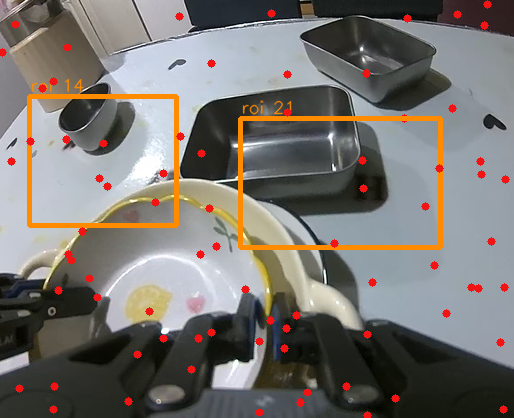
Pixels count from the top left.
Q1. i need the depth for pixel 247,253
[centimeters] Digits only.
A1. 16.3

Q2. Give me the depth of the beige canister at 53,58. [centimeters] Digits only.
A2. 43.3

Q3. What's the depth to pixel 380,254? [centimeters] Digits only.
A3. 21.9

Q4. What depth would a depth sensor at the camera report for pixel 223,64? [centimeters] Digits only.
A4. 43.3

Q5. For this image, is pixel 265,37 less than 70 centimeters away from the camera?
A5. Yes.

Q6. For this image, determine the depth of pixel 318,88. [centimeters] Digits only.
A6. 27.0

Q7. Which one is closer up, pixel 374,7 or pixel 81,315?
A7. pixel 81,315

